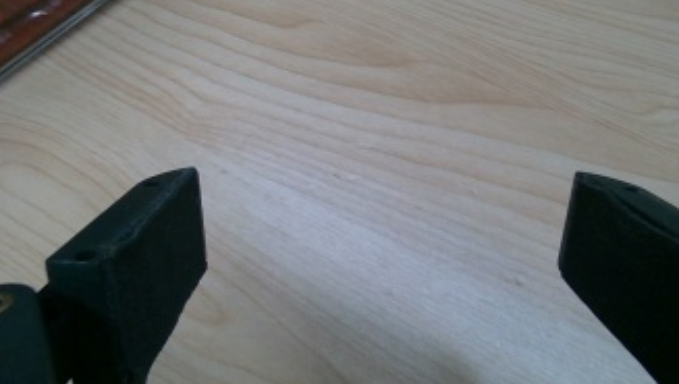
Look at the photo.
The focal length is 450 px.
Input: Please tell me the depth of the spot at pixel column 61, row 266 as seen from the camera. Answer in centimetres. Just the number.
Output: 6.2
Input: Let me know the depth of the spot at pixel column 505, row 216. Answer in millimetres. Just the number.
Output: 154
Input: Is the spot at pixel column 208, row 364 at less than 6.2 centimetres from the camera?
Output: no
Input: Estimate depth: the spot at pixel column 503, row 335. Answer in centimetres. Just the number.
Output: 13.4
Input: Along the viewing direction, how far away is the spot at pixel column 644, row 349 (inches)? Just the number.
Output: 2.9
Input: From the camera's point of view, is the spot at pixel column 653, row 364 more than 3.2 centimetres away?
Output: yes
